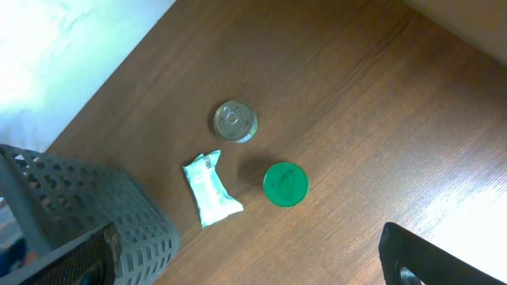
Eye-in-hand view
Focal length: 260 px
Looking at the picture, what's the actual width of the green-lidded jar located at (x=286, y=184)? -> 6.7 cm.
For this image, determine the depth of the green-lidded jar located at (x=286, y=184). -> 37.5 cm.
